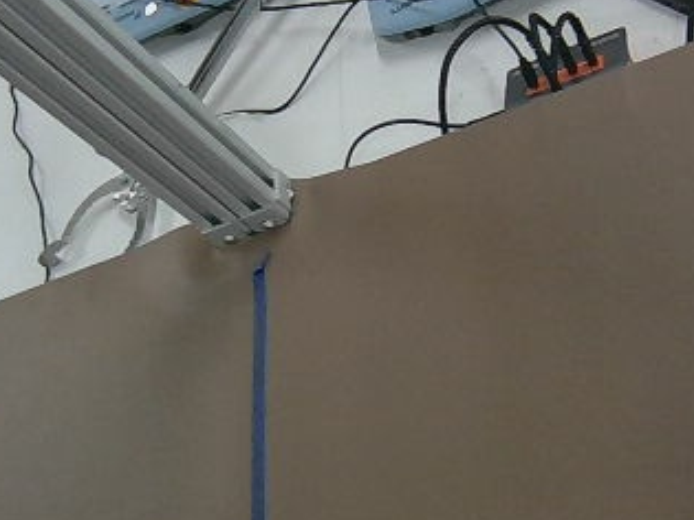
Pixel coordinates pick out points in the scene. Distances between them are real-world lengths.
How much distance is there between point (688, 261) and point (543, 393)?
0.339ft

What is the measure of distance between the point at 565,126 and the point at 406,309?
0.477 feet

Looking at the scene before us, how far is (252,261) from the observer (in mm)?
699

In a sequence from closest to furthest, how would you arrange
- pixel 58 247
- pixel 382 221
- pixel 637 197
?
pixel 637 197 < pixel 382 221 < pixel 58 247

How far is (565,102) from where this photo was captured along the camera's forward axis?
2.043ft

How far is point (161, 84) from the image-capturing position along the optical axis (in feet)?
1.952

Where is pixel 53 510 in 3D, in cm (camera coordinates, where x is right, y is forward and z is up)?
(-20.0, 69.4, -17.1)

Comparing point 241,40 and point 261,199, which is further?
point 241,40

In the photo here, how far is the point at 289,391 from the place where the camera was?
0.634m

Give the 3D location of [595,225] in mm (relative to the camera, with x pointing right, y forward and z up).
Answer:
(140, 573, 19)

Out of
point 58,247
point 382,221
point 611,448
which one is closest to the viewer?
point 611,448

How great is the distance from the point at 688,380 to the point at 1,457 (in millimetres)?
495

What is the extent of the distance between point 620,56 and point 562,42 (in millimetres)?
44

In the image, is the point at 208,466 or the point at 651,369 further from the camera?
the point at 208,466

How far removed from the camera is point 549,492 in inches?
20.35

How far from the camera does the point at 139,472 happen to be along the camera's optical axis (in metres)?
0.669

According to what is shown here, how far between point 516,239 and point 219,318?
0.709ft

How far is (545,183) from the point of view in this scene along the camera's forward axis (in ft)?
1.982

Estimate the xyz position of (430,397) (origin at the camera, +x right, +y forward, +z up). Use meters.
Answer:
(0.048, 0.579, -0.079)

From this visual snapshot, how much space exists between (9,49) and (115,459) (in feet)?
0.929

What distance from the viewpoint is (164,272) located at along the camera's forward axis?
2.437ft

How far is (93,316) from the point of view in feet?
2.502
